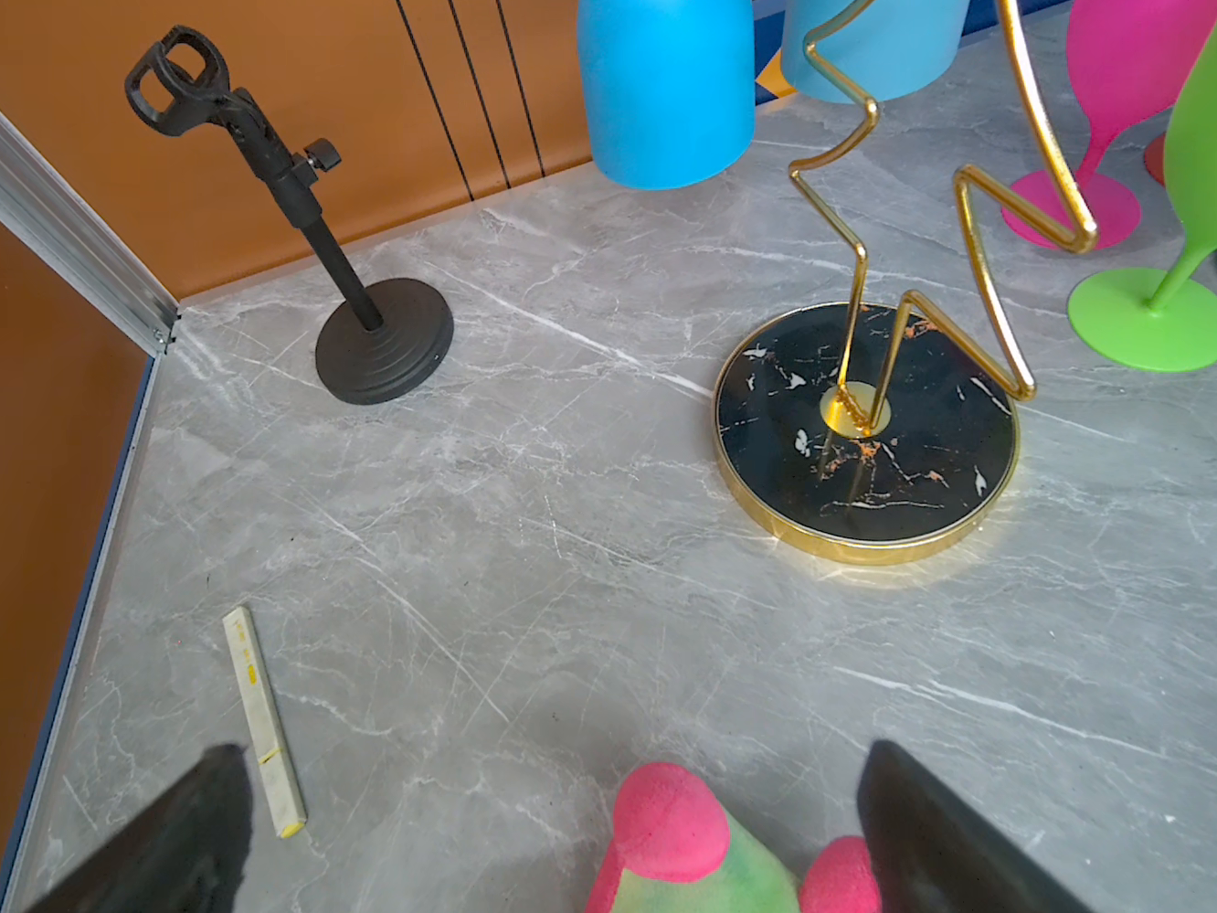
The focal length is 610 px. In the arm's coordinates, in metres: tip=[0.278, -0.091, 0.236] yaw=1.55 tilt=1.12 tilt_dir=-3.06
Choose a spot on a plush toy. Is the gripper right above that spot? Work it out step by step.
Plush toy: at (697, 911)
Spot straight below the gripper: (641, 854)
Offset right in the image: about 0.016 m
Offset up in the image: about -0.015 m
Image right, in the arm's axes = (cos(yaw), sin(yaw)) = (cos(1.55), sin(1.55)) = (0.021, 1.000)
Image up, in the arm's axes = (-sin(yaw), cos(yaw)) = (-1.000, 0.021)
Move = offset right * image right + offset up * image up = 0.016 * (0.021, 1.000) + (-0.015) * (-1.000, 0.021) = (0.015, 0.016) m
Goal = tip + move = (0.278, -0.091) + (0.015, 0.016) = (0.293, -0.075) m
Distance to move = sqrt(0.015^2 + 0.016^2) = 0.022 m
Lined up (within 0.02 m)? 0.022 >= 0.02, so no
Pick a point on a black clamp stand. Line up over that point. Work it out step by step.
Black clamp stand: at (386, 333)
Spot straight below the gripper: (641, 854)
Offset right in the image: about -0.169 m
Offset up in the image: about 0.318 m
Image right, in the arm's axes = (cos(yaw), sin(yaw)) = (cos(1.55), sin(1.55)) = (0.021, 1.000)
Image up, in the arm's axes = (-sin(yaw), cos(yaw)) = (-1.000, 0.021)
Move = offset right * image right + offset up * image up = -0.169 * (0.021, 1.000) + 0.318 * (-1.000, 0.021) = (-0.322, -0.162) m
Goal = tip + move = (0.278, -0.091) + (-0.322, -0.162) = (-0.044, -0.253) m
Distance to move = sqrt((-0.322)^2 + (-0.162)^2) = 0.360 m
Lined up before the move (within 0.02 m)? 0.360 >= 0.02, so no
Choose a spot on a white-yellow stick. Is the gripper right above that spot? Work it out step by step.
White-yellow stick: at (240, 633)
Spot straight below the gripper: (641, 854)
Offset right in the image: about -0.240 m
Offset up in the image: about 0.116 m
Image right, in the arm's axes = (cos(yaw), sin(yaw)) = (cos(1.55), sin(1.55)) = (0.021, 1.000)
Image up, in the arm's axes = (-sin(yaw), cos(yaw)) = (-1.000, 0.021)
Move = offset right * image right + offset up * image up = -0.240 * (0.021, 1.000) + 0.116 * (-1.000, 0.021) = (-0.121, -0.238) m
Goal = tip + move = (0.278, -0.091) + (-0.121, -0.238) = (0.157, -0.329) m
Distance to move = sqrt((-0.121)^2 + (-0.238)^2) = 0.267 m
Lined up (within 0.02 m)? 0.267 >= 0.02, so no
